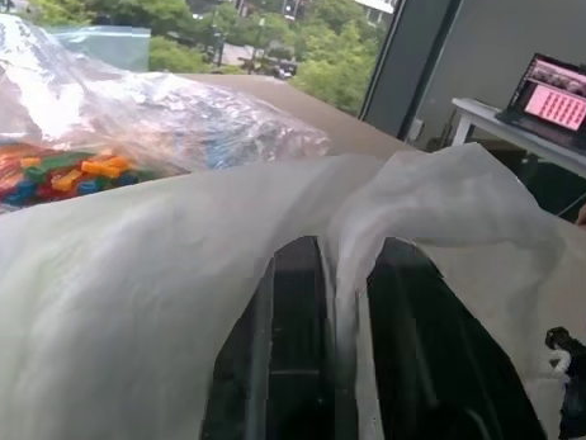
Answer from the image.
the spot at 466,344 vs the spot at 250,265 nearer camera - The spot at 466,344.
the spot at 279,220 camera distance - 9.8 cm.
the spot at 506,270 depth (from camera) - 11.0 cm.
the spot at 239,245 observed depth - 9.4 cm.
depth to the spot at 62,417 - 7.7 cm.
